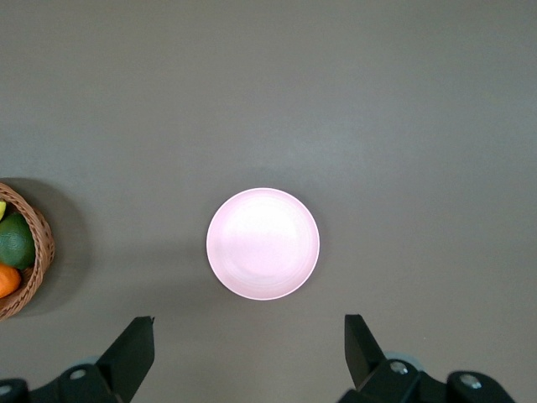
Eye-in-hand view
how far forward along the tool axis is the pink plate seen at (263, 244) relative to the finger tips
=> 0.411 m
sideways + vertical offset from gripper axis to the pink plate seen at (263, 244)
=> right by 0.001 m, down by 0.063 m
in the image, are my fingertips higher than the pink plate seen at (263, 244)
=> no
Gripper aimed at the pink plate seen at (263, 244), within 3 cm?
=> no
